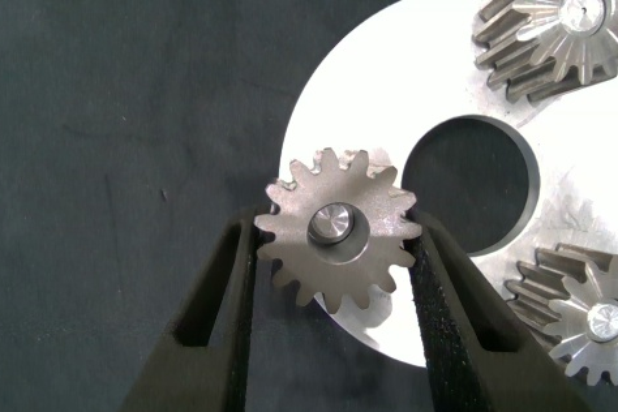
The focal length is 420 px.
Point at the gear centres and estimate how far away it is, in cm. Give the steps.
Position in the image: (608, 313)
Opposite edges: (604, 304), (610, 340)
Apparent size = sqrt((610 - 604)**2 + (340 - 304)**2) = 36 px
Real size ~ 1.1 cm
Depth = focal length * real size / apparent size = 420 * 1.1 / 36 = 12.8 cm
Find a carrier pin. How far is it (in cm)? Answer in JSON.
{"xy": [337, 223], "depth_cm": 12.4}
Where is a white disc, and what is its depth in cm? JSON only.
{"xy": [608, 170], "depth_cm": 15.2}
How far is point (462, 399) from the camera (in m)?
0.079
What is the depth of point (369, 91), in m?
0.146
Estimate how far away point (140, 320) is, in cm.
16.2
